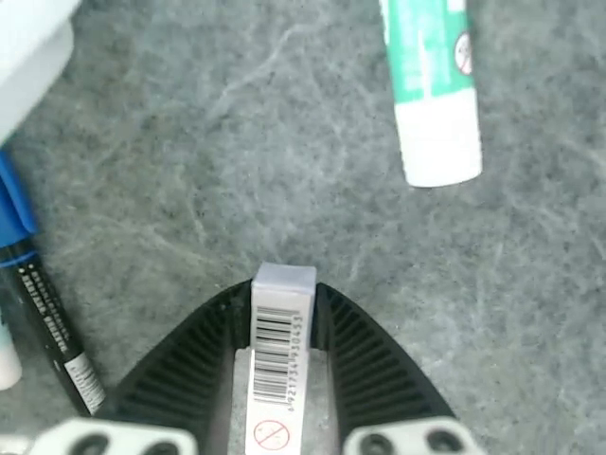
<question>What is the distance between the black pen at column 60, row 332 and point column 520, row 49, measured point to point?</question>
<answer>0.158 m</answer>
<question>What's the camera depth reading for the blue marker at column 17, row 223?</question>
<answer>0.121 m</answer>
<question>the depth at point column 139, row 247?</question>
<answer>0.130 m</answer>
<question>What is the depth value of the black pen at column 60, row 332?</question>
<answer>0.132 m</answer>
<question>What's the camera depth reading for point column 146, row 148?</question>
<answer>0.122 m</answer>
